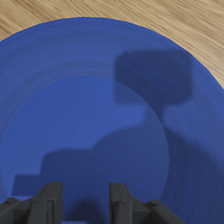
Depth to the plate at <86, 132>, please. (in centimetres) Number only.

15.8

Depth to point <101, 5>, please. (in centimetres) Number only.

21.0

Depth to point <172, 79>, please. (in centimetres) Number only.

16.9

